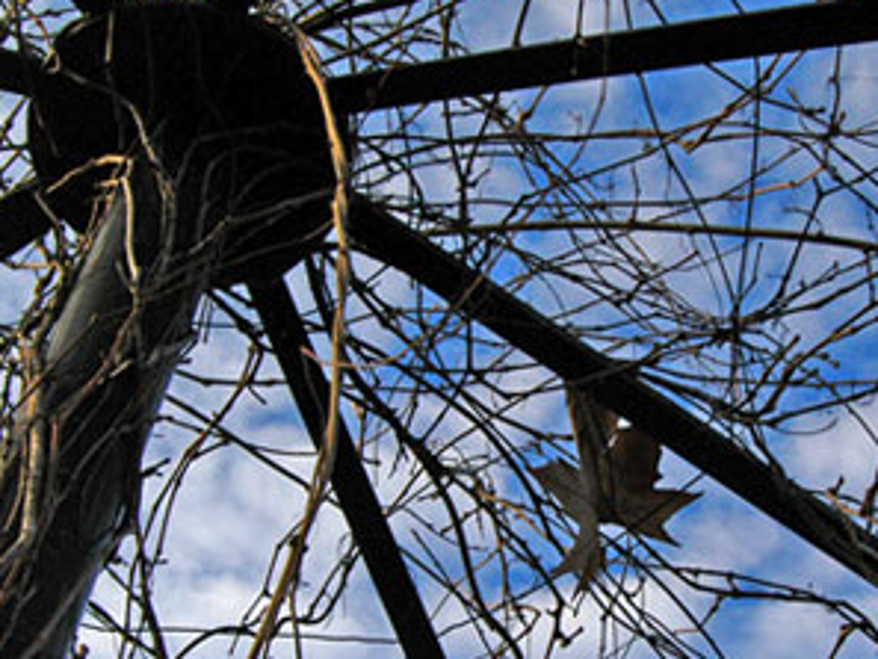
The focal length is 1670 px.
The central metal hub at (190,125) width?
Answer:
About 1.2 ft.
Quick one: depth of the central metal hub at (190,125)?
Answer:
About 6.4 ft.
